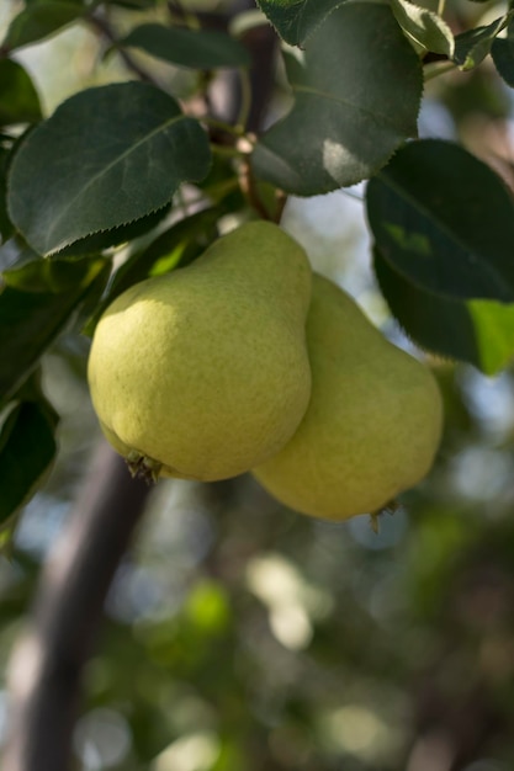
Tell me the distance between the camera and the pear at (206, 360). 47.0 cm
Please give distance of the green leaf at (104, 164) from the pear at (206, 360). 8.4 cm
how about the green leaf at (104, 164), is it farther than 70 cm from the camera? No
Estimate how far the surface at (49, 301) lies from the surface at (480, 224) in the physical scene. 16.6 cm
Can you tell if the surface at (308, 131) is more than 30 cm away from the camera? Yes
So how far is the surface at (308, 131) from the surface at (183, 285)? 7.6 cm
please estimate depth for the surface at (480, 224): 60.0 cm
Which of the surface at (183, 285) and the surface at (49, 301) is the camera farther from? The surface at (49, 301)
